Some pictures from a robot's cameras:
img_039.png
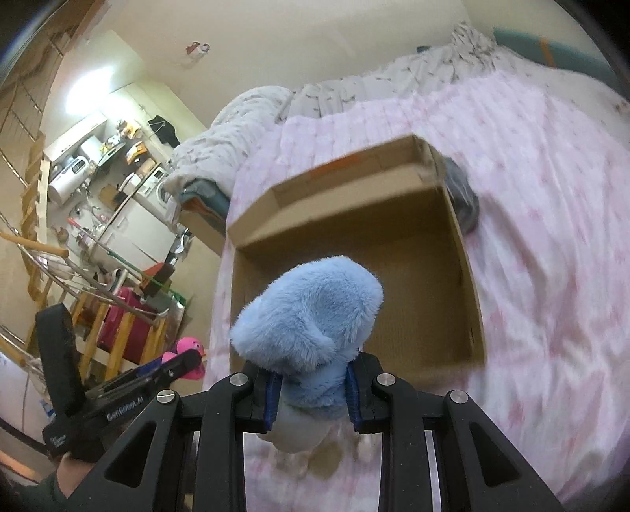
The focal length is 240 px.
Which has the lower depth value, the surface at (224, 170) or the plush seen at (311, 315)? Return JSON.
{"result": "plush seen at (311, 315)"}
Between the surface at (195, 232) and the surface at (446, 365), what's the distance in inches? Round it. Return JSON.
{"result_in": 43}
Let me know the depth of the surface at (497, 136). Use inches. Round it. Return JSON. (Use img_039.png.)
{"result_in": 14}
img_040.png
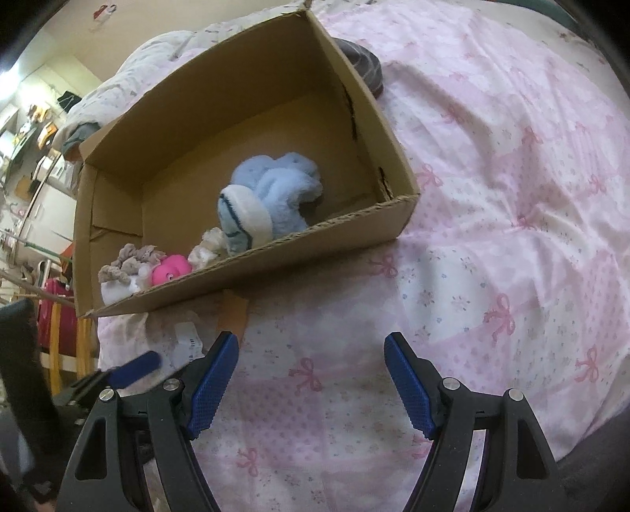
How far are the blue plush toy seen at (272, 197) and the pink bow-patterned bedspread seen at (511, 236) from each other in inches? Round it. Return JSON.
{"result_in": 7}
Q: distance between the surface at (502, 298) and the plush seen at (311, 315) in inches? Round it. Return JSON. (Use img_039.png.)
{"result_in": 11}
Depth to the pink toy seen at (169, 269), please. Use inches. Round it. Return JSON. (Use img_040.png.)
{"result_in": 8}
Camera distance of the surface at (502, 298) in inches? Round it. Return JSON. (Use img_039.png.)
{"result_in": 9}
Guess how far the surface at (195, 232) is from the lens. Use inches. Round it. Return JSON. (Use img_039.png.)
{"result_in": 40}
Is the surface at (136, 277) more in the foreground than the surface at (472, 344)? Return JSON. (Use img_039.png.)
{"result": false}
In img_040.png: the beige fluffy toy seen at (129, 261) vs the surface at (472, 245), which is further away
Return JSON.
{"result": "beige fluffy toy seen at (129, 261)"}
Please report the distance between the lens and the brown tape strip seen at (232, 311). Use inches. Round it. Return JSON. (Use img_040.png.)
{"result_in": 7}
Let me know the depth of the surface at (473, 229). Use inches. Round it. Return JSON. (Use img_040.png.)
{"result_in": 6}
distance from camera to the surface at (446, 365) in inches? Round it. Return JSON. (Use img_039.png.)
{"result_in": 9}
